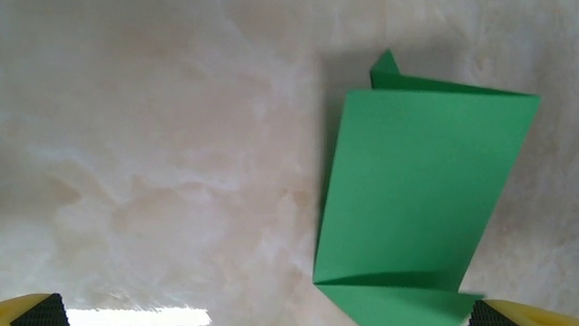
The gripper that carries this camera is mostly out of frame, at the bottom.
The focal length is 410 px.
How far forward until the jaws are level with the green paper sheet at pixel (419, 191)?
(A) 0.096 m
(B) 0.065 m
A
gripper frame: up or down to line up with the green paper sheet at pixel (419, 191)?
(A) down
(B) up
A
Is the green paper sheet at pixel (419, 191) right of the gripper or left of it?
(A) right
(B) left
A
